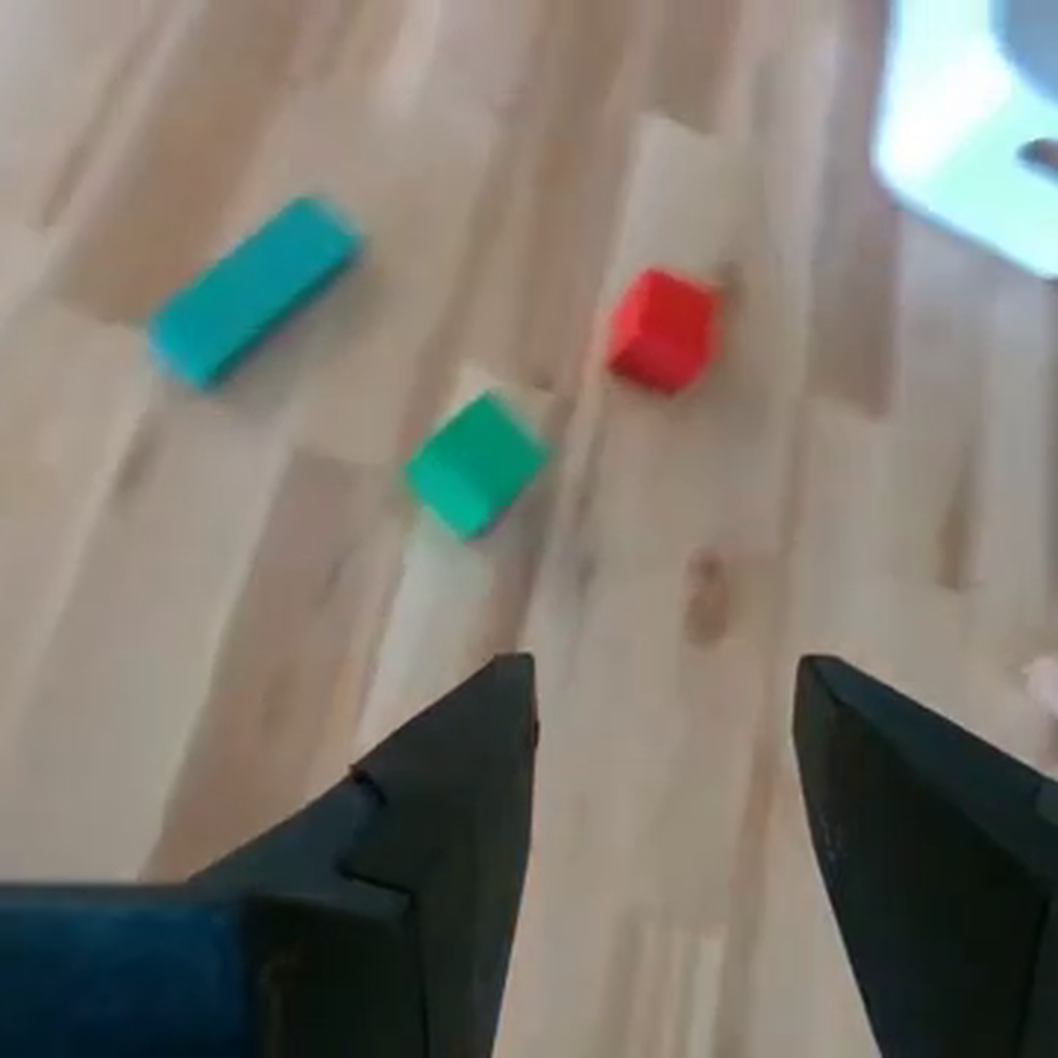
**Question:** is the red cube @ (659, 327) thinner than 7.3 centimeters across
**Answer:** Yes.

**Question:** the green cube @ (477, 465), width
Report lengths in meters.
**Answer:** 0.042 meters or so.

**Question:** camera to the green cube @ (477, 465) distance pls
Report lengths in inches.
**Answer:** Its depth is about 11.5 inches.

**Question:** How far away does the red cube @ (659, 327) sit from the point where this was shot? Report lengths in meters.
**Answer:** Roughly 0.333 meters.

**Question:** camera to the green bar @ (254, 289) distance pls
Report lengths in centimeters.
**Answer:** Maybe 29.8 centimeters.

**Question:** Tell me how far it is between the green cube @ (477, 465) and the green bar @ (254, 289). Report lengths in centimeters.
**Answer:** roughly 9.0 centimeters

